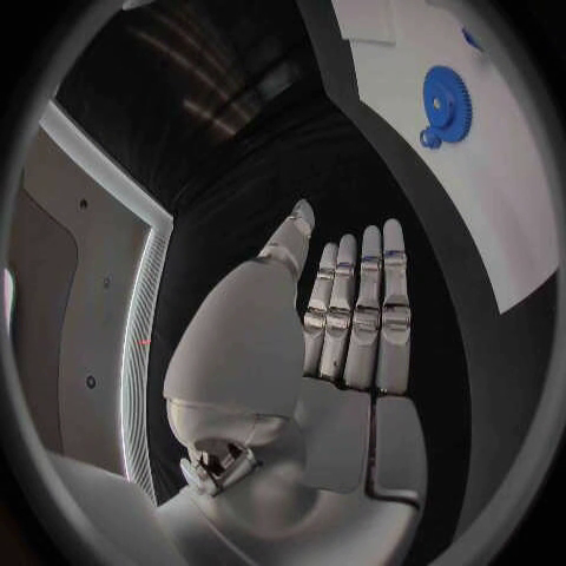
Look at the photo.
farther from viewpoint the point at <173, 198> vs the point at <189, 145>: The point at <173, 198>
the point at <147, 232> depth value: 48 in
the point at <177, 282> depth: 44 in
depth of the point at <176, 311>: 41 in
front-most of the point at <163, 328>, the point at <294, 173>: The point at <294, 173>
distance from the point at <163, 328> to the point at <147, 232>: 32 in
